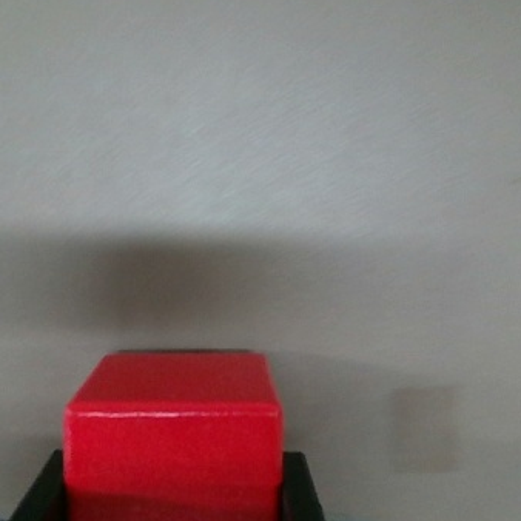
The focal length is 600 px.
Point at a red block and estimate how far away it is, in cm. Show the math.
Pixel: (173, 435)
Edge pixels: (65, 478), (281, 478)
Size in pixels = 281 - 65 = 216 px
True size: about 4.9 cm
Distance = focal length * true size / size in pixels = 600 * 4.9 / 216 = 13.6 cm
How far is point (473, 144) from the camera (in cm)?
19.2
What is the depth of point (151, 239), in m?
0.192
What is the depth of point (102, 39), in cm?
18.6
